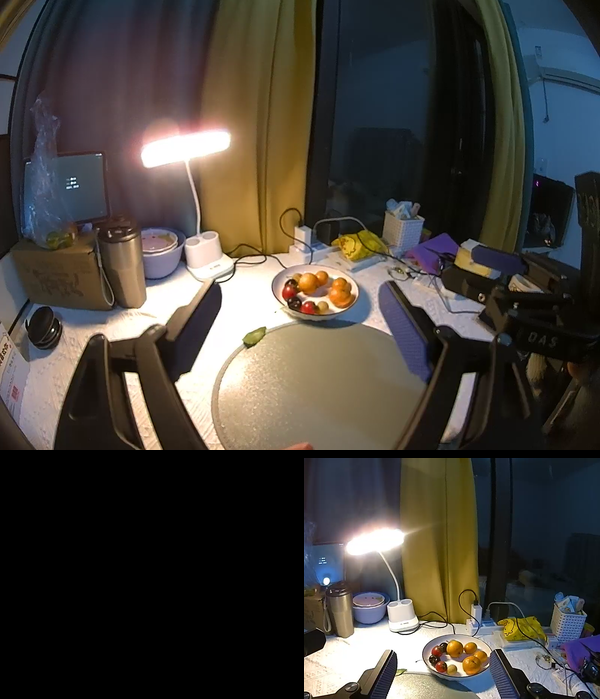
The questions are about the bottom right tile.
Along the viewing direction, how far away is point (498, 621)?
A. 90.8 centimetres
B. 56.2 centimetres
B
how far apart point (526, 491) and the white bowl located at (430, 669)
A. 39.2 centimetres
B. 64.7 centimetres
B
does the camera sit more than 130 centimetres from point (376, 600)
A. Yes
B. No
B
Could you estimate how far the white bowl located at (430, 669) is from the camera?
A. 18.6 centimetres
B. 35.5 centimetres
B
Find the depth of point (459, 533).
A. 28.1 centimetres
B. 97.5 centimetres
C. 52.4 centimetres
C
